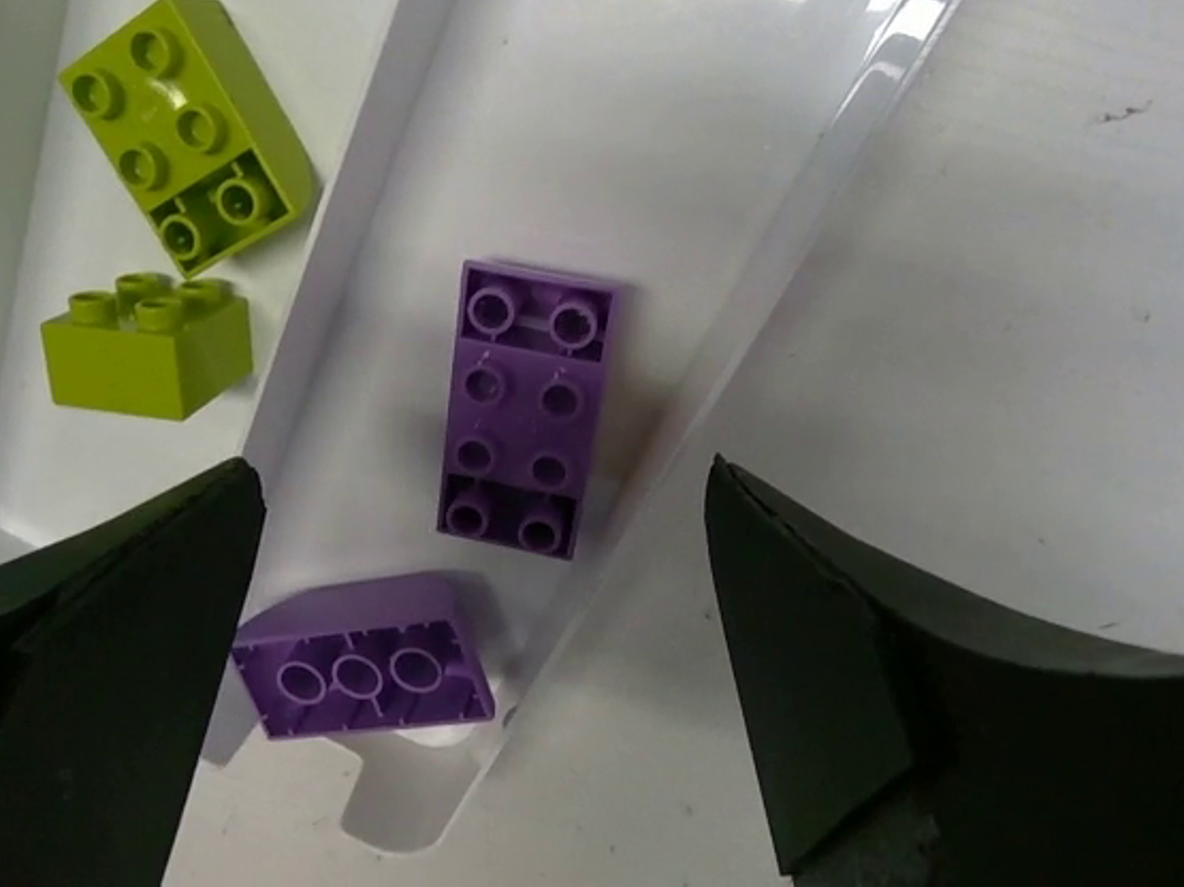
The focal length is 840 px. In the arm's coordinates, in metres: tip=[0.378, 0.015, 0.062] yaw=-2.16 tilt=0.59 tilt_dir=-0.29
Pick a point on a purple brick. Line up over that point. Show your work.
Purple brick: pixel (368, 653)
Spot straight below the gripper: (513, 425)
Error right in the image ≈ -0.037 m
Error up in the image ≈ -0.063 m
Image right, in the arm's axes = (cos(yaw), sin(yaw)) = (cos(-2.16), sin(-2.16)) = (-0.556, -0.831)
Image up, in the arm's axes = (-sin(yaw), cos(yaw)) = (0.831, -0.556)
Move = error right × image right + error up × image up = -0.037 × (-0.556, -0.831) + (-0.063) × (0.831, -0.556) = (-0.032, 0.066) m
New position = tip + move = (0.378, 0.015) + (-0.032, 0.066) = (0.346, 0.081) m
Length of the move = √((-0.032)² + 0.066²) = 0.073 m
Lined up before moving (within 0.02 m)? 0.073 ≥ 0.02, so no
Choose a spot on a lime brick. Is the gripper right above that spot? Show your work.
Lime brick: pixel (178, 103)
Spot straight below the gripper: (513, 425)
Error right in the image ≈ -0.068 m
Error up in the image ≈ 0.064 m
Image right, in the arm's axes = (cos(yaw), sin(yaw)) = (cos(-2.16), sin(-2.16)) = (-0.556, -0.831)
Image up, in the arm's axes = (-sin(yaw), cos(yaw)) = (0.831, -0.556)
Move = error right × image right + error up × image up = -0.068 × (-0.556, -0.831) + 0.064 × (0.831, -0.556) = (0.091, 0.021) m
New position = tip + move = (0.378, 0.015) + (0.091, 0.021) = (0.469, 0.036) m
Length of the move = √(0.091² + 0.021²) = 0.093 m
Lined up (within 0.02 m)? 0.093 ≥ 0.02, so no
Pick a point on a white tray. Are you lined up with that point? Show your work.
White tray: pixel (613, 71)
Spot straight below the gripper: (513, 425)
Error right in the image ≈ 0.016 m
Error up in the image ≈ 0.070 m
Image right, in the arm's axes = (cos(yaw), sin(yaw)) = (cos(-2.16), sin(-2.16)) = (-0.556, -0.831)
Image up, in the arm's axes = (-sin(yaw), cos(yaw)) = (0.831, -0.556)
Move = error right × image right + error up × image up = 0.016 × (-0.556, -0.831) + 0.070 × (0.831, -0.556) = (0.049, -0.052) m
New position = tip + move = (0.378, 0.015) + (0.049, -0.052) = (0.427, -0.037) m
Length of the move = √(0.049² + (-0.052)²) = 0.071 m
Lined up (within 0.02 m)? 0.071 ≥ 0.02, so no
